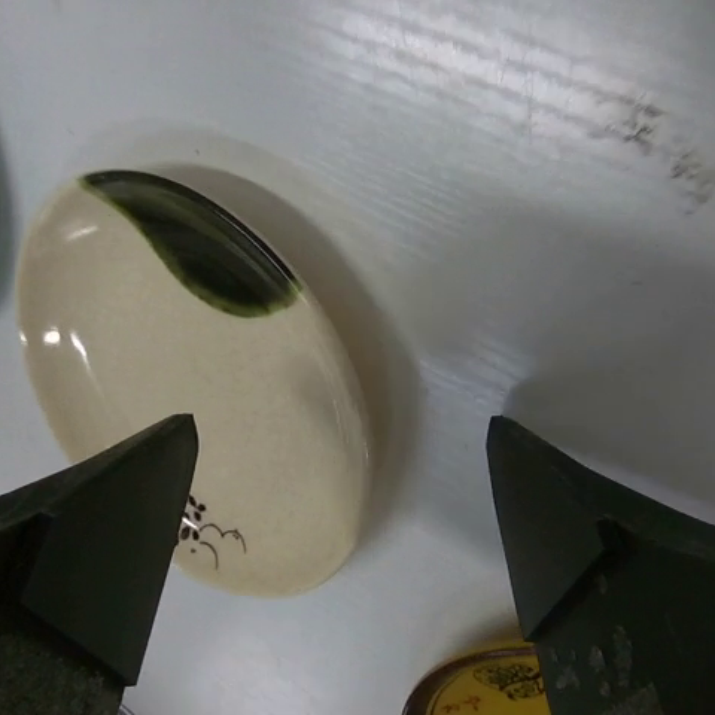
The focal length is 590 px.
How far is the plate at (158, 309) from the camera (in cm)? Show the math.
Physical size: about 16.3 cm
Edge pixels: (37, 220), (358, 537)
Size in pixels = sqrt((358 - 37)^2 + (537 - 220)^2) = 451 px
Distance = focal length * physical size / size in pixels = 590 * 16.3 / 451 = 21.3 cm
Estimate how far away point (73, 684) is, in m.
0.088
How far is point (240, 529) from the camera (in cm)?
23.3
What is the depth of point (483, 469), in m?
0.169
